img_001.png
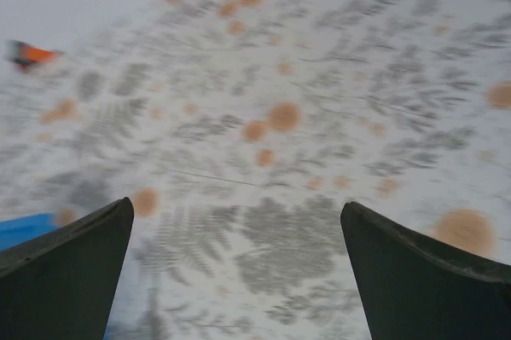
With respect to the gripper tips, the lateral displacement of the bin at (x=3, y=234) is eleven inches left.
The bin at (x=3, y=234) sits fifteen inches from the camera.
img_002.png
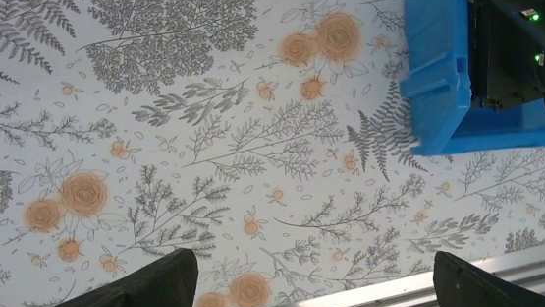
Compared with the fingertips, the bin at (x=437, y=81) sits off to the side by four inches right.
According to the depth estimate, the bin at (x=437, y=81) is twelve inches from the camera.
